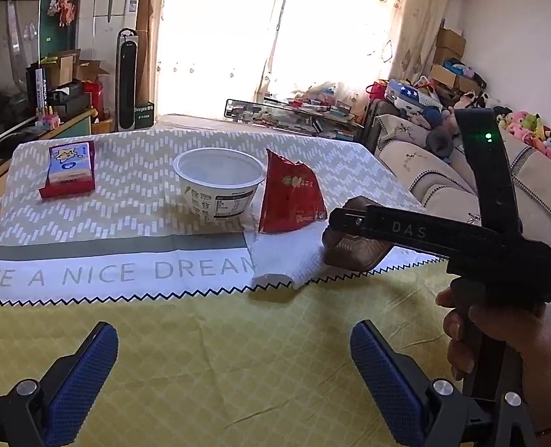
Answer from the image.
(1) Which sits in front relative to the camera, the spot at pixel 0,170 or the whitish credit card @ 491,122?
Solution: I don't see the whitish credit card anywhere in the frame.
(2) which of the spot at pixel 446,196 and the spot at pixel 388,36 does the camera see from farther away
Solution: the spot at pixel 388,36
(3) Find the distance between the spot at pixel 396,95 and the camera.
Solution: around 223cm
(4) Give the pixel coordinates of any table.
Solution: 185,352
